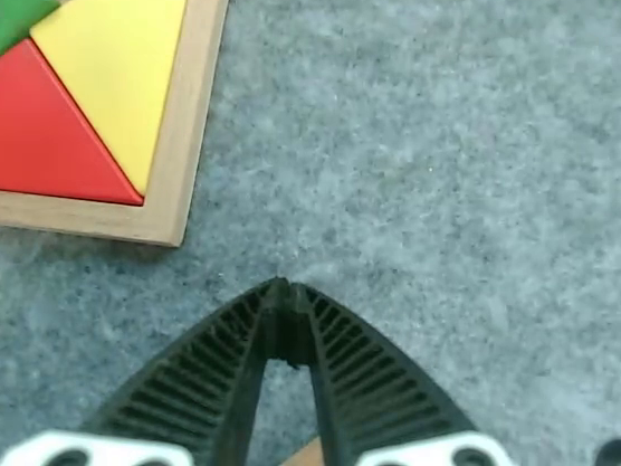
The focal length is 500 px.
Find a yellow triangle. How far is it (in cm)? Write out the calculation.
Position in the image: (108, 41)
Edges: (31, 32), (172, 62)
Apparent size = √((172 - 31)² + (62 - 32)²) = 144 px
True size ≈ 4.7 cm
Depth = focal length × true size / apparent size = 500 × 4.7 / 144 = 16.3 cm
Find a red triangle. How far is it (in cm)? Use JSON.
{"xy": [21, 135], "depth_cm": 15.0}
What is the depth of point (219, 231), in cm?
14.9
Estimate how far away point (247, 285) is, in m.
0.14
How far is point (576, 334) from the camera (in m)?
0.13
